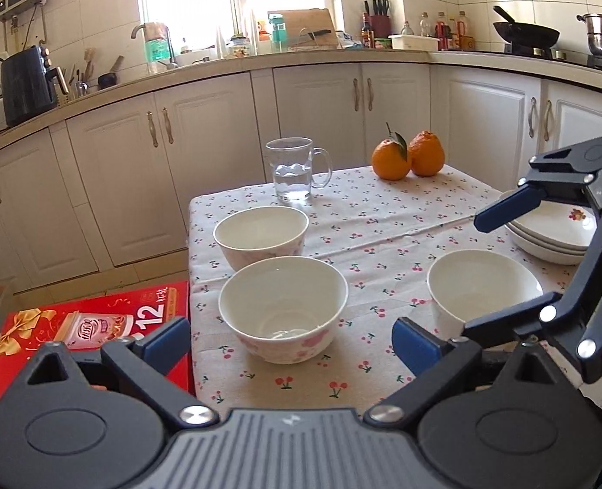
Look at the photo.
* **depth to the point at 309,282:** 30.2 cm
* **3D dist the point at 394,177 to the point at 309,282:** 38.2 cm
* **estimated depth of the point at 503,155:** 103.9 cm
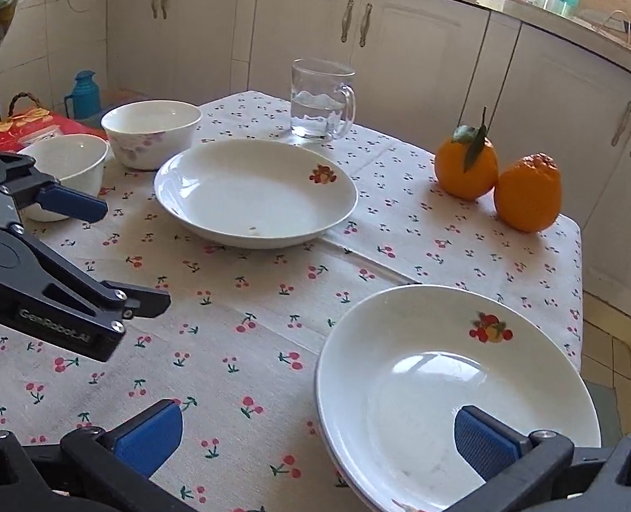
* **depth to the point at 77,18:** 142.6 cm
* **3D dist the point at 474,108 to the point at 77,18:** 163.8 cm
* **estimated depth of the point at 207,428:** 21.7 cm
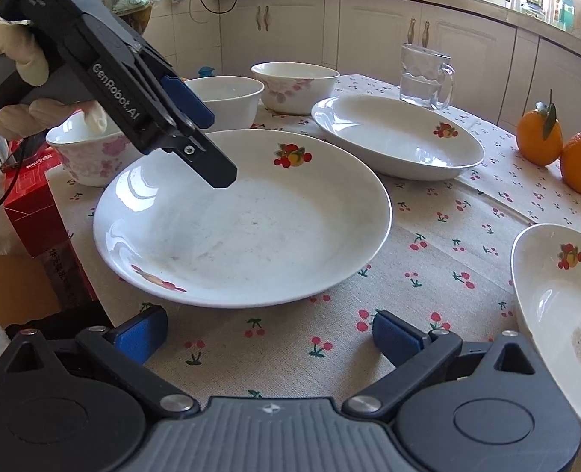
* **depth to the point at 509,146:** 38.1 cm
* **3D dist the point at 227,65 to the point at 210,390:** 201.0 cm
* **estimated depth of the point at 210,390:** 12.4 cm
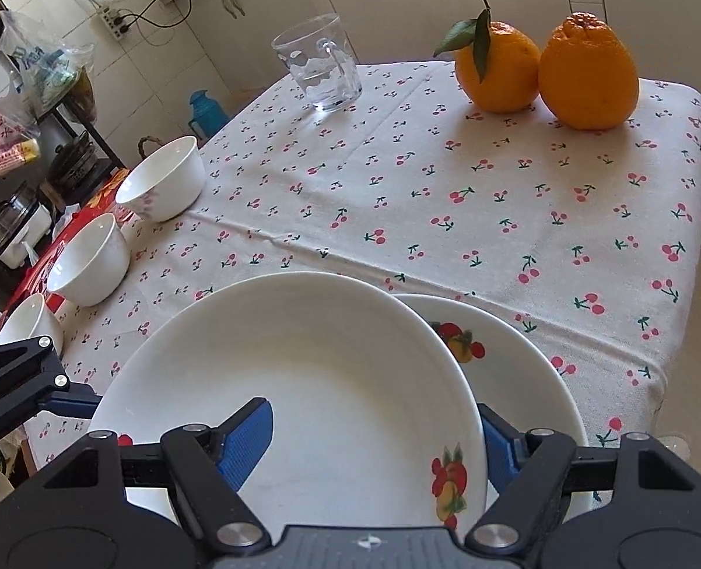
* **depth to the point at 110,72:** 147.3 cm
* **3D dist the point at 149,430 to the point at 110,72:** 187.4 cm
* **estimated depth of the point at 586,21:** 23.2 cm
